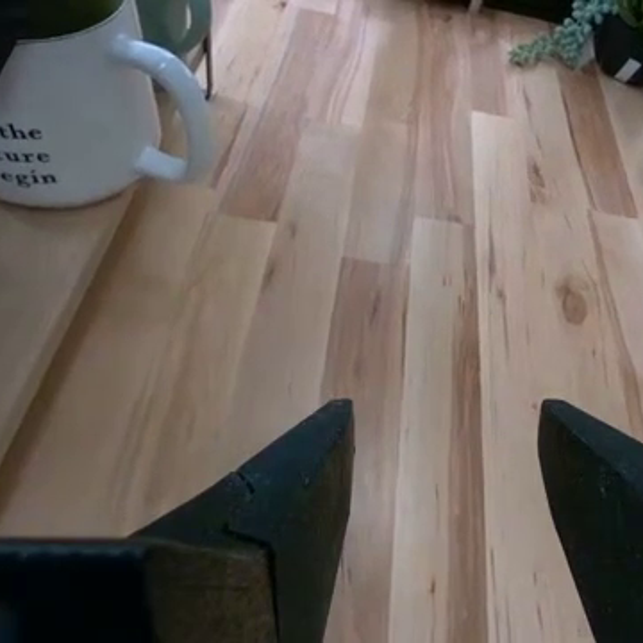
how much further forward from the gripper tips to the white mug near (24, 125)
about 16.0 cm
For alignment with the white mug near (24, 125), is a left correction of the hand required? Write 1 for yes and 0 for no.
1
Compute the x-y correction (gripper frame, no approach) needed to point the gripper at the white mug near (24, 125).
left 17.1 cm; up 5.2 cm
